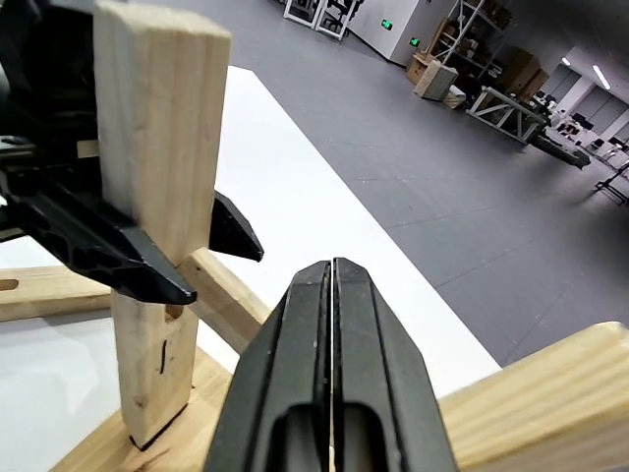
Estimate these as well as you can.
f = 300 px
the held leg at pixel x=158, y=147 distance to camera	9 cm
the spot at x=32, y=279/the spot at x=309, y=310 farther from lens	the spot at x=32, y=279
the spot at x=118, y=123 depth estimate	8 cm
